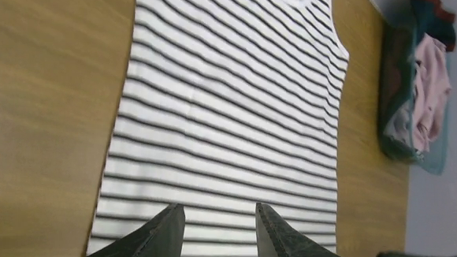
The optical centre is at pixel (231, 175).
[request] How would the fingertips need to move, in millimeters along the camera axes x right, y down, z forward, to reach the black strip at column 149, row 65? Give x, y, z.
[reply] (-72, -121, 141)
